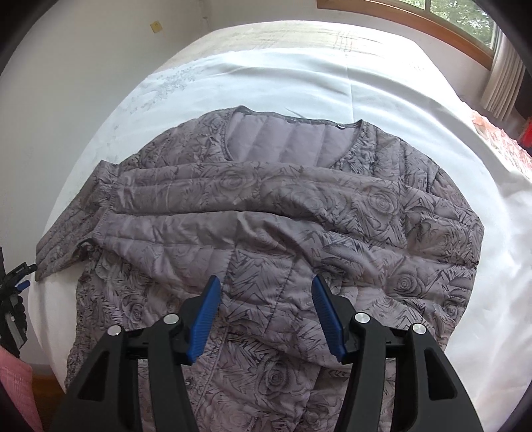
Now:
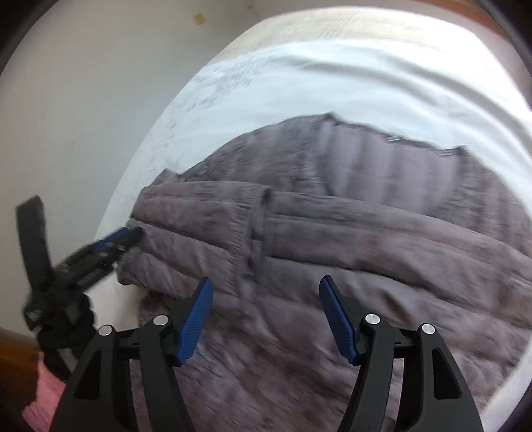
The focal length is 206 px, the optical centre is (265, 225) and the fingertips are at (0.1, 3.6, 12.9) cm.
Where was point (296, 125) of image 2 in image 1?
[211, 116]
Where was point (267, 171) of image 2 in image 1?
[184, 152]
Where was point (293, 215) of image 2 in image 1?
[195, 177]
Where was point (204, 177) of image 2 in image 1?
[137, 165]
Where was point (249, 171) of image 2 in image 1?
[171, 154]
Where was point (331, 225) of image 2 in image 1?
[224, 179]
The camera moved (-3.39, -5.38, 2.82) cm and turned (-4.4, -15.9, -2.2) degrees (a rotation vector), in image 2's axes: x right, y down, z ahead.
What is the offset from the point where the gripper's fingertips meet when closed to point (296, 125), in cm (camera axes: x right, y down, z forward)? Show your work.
In image 1: (211, 116)
Lens distortion: too large to triangulate
Depth ≈ 21.4 cm
Right of the camera ≈ 3.5 cm
Down from the camera ≈ -11.4 cm
From the fingertips = (right, down, depth) - fingertips = (3.5, -11.4, 21.4) - (0.1, 3.6, 12.9) = (3.4, -15.0, 8.5) cm
Between the fingers? no
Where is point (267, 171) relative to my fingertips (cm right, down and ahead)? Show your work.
In image 1: (184, 152)
Lens distortion: too large to triangulate
Depth ≈ 20.9 cm
Right of the camera ≈ 0.2 cm
Down from the camera ≈ -5.7 cm
From the fingertips = (right, down, depth) - fingertips = (0.2, -5.7, 20.9) - (0.1, 3.6, 12.9) = (0.1, -9.3, 8.0) cm
Between the fingers? no
